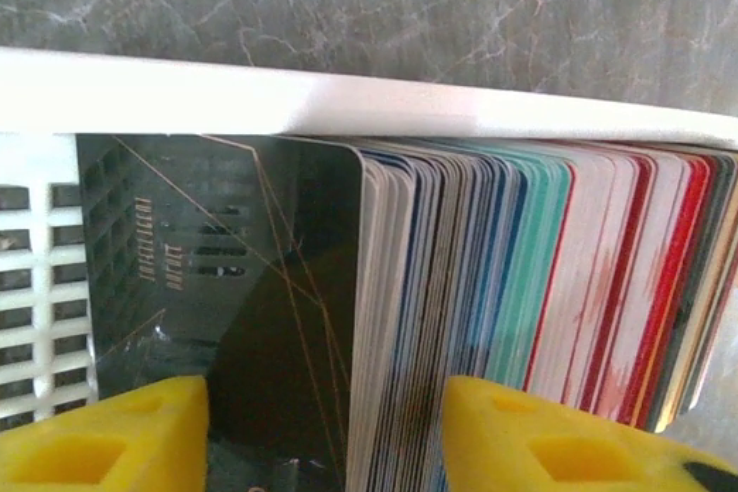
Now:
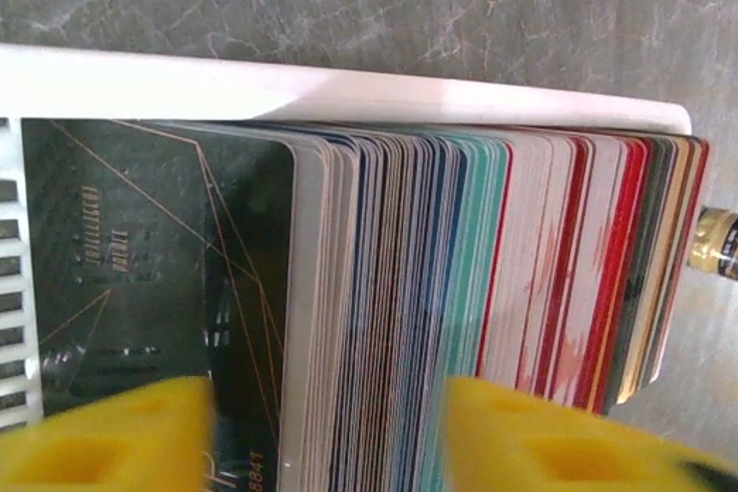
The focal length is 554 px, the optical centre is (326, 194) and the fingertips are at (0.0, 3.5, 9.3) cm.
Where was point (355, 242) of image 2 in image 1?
[404, 274]
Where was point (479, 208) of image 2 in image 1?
[536, 235]
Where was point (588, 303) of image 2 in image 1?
[636, 332]
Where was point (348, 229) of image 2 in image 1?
[398, 261]
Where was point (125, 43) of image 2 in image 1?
[150, 38]
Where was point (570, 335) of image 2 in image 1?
[615, 366]
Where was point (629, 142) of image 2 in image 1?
[692, 160]
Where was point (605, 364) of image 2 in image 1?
[648, 394]
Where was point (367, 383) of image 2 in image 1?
[407, 424]
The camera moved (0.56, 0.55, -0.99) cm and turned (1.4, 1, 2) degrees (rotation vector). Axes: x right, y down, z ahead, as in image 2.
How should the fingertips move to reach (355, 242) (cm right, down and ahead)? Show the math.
Match in image 1: (404, 274)
Lens distortion: small
Without the rotation = (404, 274) rotated by (-1.4, -1, -2) degrees = (397, 285)
Parallax in y = 285 - 242 = 43 px
Pixels from centre = 285 - 194 = 91 px
Depth = (focal length * move down - pixels from centre * move ahead) / parallax = (554 * 0.55 - 91 * (-0.99)) / 43 = (304.7 - (-90.09)) / 43 = 394.79 / 43 = 9.2 cm
Right of the camera = (x - centre x) * depth / focal length = (355 - 326) * 9.2 / 554 = 0.5 cm
Down from the camera = (y - centre y) * depth / focal length = (242 - 194) * 9.2 / 554 = 0.8 cm
From the fingertips = (right, down, depth) - fingertips = (0.5, 0.8, 9.2) - (0.0, 3.5, 9.3) = (0.5, -2.7, -0.1) cm
Between the fingers? no
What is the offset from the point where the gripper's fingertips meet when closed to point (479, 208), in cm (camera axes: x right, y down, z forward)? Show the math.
Match in image 1: (536, 235)
Lens distortion: small
Without the rotation = (536, 235) rotated by (-1.4, -1, -2) degrees = (527, 241)
Parallax in x = 527 - 479 = 48 px
Pixels from centre = 527 - 326 = 201 px
Depth = (focal length * move right - pixels from centre * move ahead) / parallax = (554 * 0.56 - 201 * (-0.99)) / 48 = (310.24 - (-198.99)) / 48 = 509.23 / 48 = 10.6 cm
Right of the camera = (x - centre x) * depth / focal length = (479 - 326) * 10.6 / 554 = 2.9 cm
Down from the camera = (y - centre y) * depth / focal length = (208 - 194) * 10.6 / 554 = 0.3 cm
From the fingertips = (right, down, depth) - fingertips = (2.9, 0.3, 10.6) - (0.0, 3.5, 9.3) = (2.9, -3.2, 1.3) cm
Between the fingers? no
